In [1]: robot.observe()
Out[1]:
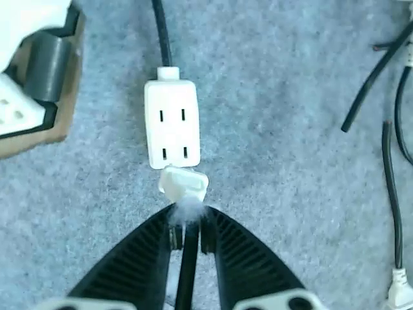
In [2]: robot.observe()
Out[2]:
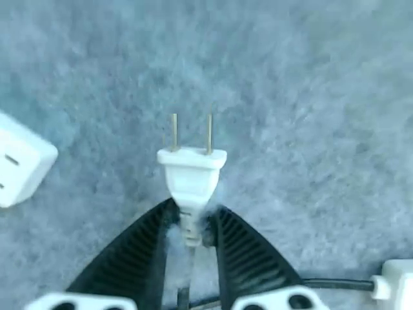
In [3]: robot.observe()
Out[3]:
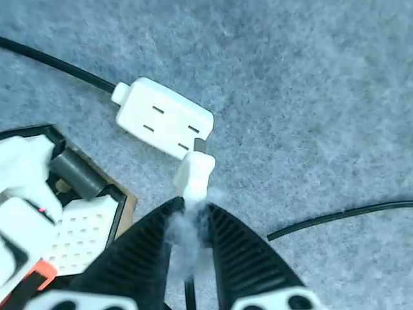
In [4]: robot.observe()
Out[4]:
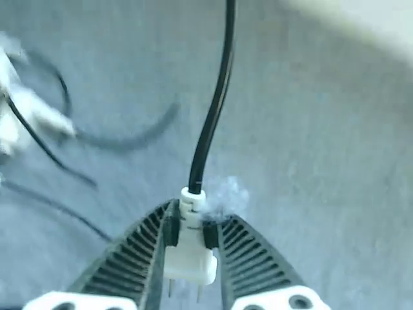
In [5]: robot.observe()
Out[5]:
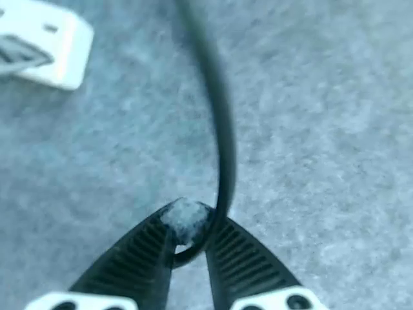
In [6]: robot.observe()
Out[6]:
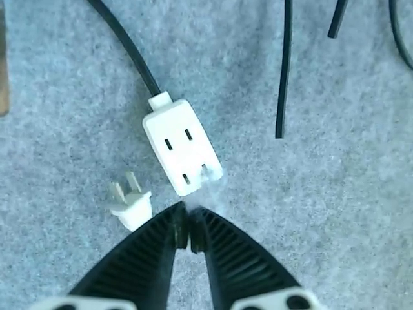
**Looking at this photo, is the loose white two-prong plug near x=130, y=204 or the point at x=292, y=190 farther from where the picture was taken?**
the point at x=292, y=190

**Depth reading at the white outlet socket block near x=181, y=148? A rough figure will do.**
16 centimetres

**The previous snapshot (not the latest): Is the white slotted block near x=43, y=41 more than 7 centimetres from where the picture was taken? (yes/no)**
yes

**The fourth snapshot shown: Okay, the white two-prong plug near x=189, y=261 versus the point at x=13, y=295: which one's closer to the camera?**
the white two-prong plug near x=189, y=261

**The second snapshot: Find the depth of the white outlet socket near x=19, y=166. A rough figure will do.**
12 centimetres

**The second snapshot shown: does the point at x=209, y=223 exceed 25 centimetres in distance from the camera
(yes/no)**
no

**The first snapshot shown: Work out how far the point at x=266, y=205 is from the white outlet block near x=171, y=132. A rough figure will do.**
9 centimetres

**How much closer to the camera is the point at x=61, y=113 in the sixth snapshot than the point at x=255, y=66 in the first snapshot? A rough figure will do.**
3 centimetres

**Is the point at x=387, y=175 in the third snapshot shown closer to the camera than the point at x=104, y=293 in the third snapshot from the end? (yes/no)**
no

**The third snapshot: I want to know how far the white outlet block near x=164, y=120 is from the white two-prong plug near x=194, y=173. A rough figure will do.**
5 centimetres

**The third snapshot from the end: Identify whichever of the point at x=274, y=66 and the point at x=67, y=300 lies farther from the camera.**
the point at x=274, y=66

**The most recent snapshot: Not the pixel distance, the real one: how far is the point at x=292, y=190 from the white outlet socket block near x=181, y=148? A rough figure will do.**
9 centimetres

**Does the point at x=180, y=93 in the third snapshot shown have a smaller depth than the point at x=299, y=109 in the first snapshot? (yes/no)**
yes

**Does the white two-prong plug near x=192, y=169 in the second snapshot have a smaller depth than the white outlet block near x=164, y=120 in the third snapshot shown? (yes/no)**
yes

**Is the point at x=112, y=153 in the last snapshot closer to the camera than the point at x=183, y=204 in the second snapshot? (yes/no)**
no

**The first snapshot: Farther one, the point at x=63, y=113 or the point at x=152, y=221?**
the point at x=63, y=113

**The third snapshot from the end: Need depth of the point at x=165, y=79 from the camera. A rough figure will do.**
32 centimetres

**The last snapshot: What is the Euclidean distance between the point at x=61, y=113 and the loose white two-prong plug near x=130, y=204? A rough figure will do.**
6 centimetres

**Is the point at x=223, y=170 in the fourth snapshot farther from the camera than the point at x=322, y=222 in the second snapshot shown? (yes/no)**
yes

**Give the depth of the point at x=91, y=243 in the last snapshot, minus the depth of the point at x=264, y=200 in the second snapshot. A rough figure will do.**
3 centimetres

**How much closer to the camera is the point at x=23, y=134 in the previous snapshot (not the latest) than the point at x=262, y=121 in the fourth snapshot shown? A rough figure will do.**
17 centimetres

